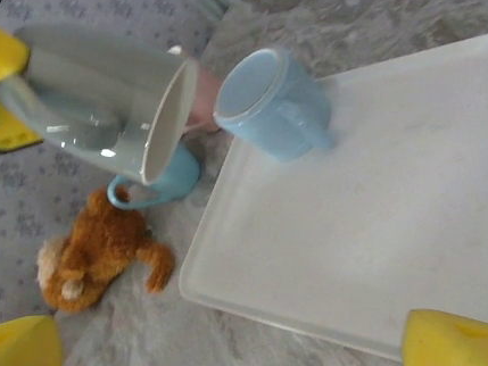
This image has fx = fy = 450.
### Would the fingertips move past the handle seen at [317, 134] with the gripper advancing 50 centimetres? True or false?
true

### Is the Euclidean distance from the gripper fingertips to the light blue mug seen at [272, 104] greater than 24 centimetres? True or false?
true

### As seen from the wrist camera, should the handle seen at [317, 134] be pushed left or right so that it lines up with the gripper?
left

